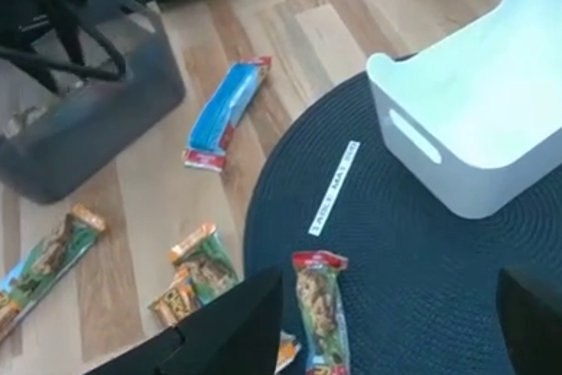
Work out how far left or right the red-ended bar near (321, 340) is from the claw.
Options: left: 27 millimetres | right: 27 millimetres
left: 27 millimetres

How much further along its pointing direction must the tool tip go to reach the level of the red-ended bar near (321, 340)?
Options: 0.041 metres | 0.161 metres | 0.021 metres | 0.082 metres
0.161 metres

